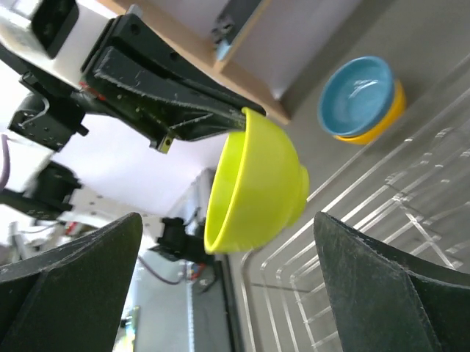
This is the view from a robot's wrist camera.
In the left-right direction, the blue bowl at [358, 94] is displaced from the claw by one hundred ninety-eight millimetres right.
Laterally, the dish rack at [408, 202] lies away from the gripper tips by two hundred twenty-nine millimetres right.
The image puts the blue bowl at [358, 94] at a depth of four hundred forty-nine millimetres.
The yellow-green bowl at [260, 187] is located thirty-four millimetres from the end effector's fingertips.
